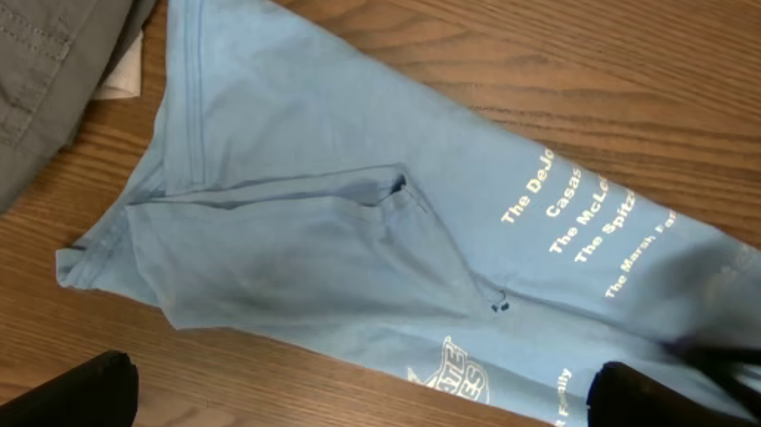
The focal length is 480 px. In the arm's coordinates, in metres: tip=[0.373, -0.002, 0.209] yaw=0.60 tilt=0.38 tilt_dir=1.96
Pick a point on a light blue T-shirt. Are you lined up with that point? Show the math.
Light blue T-shirt: pixel (337, 220)
Where the gripper would land: (337, 235)
Offset right in the picture: about 0.000 m
Offset up in the picture: about 0.009 m
Picture right, in the arm's axes = (cos(yaw), sin(yaw)) = (cos(0.60), sin(0.60)) = (0.825, 0.565)
Picture up, in the arm's axes = (-sin(yaw), cos(yaw)) = (-0.565, 0.825)
Move = offset right * picture right + offset up * picture up = 0.000 * (0.825, 0.565) + 0.009 * (-0.565, 0.825) = (-0.005, 0.007) m
Goal = tip + move = (0.373, -0.002) + (-0.005, 0.007) = (0.368, 0.005) m
Distance to move = sqrt((-0.005)^2 + 0.007^2) = 0.009 m
Lined up (within 0.02 m)? 0.009 < 0.02, so yes
